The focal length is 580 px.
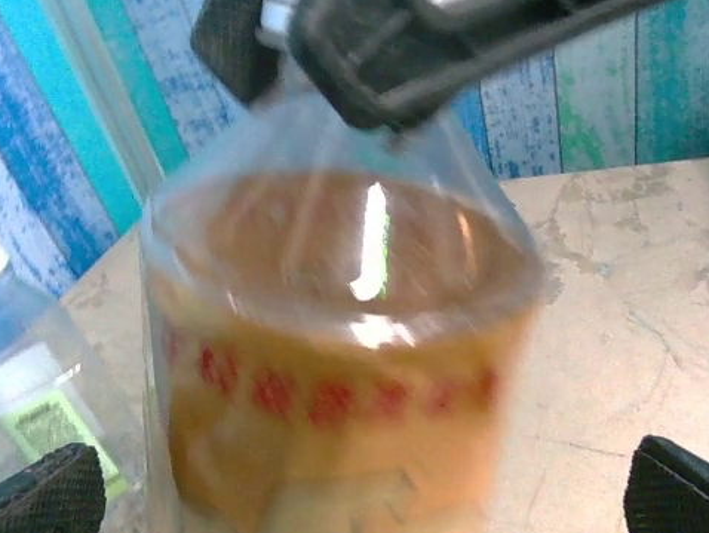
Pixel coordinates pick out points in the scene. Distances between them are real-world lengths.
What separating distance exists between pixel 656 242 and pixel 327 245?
1.572 feet

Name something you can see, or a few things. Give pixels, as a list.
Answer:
- orange bottle [341, 406]

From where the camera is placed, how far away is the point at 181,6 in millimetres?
690

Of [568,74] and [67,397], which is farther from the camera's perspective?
[568,74]

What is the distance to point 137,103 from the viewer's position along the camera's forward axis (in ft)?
2.56

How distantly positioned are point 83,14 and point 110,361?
45.2 centimetres

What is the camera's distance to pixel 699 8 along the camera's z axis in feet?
1.82

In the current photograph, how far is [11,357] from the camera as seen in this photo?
302 millimetres

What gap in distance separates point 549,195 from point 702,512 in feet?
1.79

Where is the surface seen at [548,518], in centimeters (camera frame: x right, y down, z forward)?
(10.4, 13.5, 30.7)

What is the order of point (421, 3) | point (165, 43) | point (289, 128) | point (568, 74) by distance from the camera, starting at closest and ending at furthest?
1. point (421, 3)
2. point (289, 128)
3. point (568, 74)
4. point (165, 43)

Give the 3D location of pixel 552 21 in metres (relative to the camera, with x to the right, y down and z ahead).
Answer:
(0.024, -0.030, 0.071)

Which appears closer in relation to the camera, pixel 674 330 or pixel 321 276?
pixel 321 276

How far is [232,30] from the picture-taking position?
0.09 meters

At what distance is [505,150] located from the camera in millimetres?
689

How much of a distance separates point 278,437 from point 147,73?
0.77 m

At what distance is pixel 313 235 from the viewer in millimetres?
78

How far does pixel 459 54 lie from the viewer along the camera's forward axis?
0.219 ft
